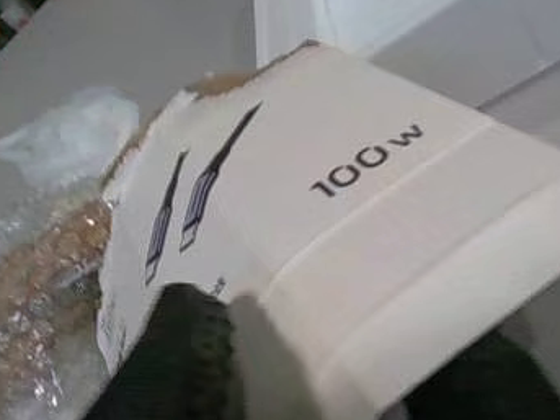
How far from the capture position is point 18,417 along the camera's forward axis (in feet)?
0.56

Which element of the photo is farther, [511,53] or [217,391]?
[511,53]

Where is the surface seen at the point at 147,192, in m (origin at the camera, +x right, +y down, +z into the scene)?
(-0.033, -0.004, 0.165)

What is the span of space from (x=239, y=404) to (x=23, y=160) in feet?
0.61

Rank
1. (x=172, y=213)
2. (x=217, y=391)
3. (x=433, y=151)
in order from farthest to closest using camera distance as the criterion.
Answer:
(x=172, y=213) → (x=433, y=151) → (x=217, y=391)

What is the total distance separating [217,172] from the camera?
0.468 ft

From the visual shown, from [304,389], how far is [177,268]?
5.8 centimetres

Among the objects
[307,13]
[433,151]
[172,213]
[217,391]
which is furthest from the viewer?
[307,13]

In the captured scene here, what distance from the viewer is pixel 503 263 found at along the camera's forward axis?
80mm

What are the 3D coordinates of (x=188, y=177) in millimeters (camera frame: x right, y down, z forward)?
(-21, -7, 152)

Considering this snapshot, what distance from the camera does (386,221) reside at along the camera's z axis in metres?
0.10

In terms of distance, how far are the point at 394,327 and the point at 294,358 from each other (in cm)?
1.4

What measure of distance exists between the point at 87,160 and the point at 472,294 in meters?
0.19

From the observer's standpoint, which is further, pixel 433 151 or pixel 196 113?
pixel 196 113

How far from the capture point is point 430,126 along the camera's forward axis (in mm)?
109

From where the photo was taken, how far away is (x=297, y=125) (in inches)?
5.20

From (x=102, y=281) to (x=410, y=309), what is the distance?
114 mm

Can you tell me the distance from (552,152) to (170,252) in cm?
8.2

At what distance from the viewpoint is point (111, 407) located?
0.224 ft

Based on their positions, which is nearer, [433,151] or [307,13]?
[433,151]

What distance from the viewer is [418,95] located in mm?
119

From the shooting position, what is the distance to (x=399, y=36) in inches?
6.49

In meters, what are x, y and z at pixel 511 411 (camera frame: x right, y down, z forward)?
(0.025, 0.022, 0.070)
